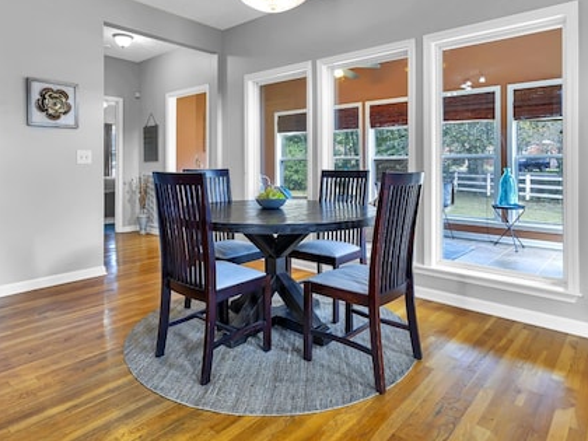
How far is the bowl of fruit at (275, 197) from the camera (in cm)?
252.0
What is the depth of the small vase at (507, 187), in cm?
307.4
